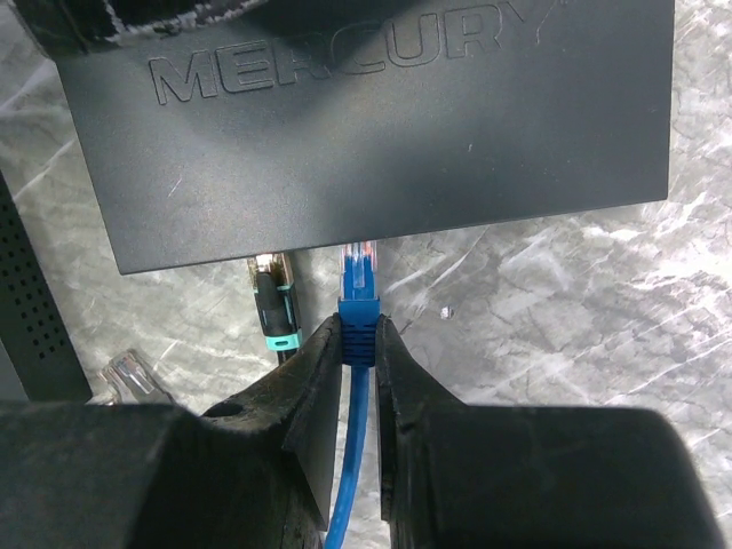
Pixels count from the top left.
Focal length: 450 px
[request] I'd like to know how much farther the blue plug at pixel (357, 300) is than the Mercury switch at pixel (378, 127) from where the camera is. No need to be exact.
[reply] 22 millimetres.
[request] i need the depth for the point at (61, 366)
No need to be exact.
[reply] 160 millimetres.
[request] Can you tell me whether the point at (579, 410) or the point at (579, 74) is closer to the camera?
[reply] The point at (579, 410).
[request] Which one is closer to the lens, the point at (113, 394) or the point at (148, 231), in this image?
[reply] The point at (148, 231).
[request] Looking at this photo, what's the depth of the point at (378, 69)? No need to be exact.
[reply] 115 millimetres.
[request] Check whether the distance from the camera to the point at (557, 125) is below 60 millimetres. Yes or no?
[reply] No.
[request] So how far is the Mercury switch at pixel (378, 127) from the blue plug at pixel (357, 300)? No need to be exact.
[reply] 53 millimetres.
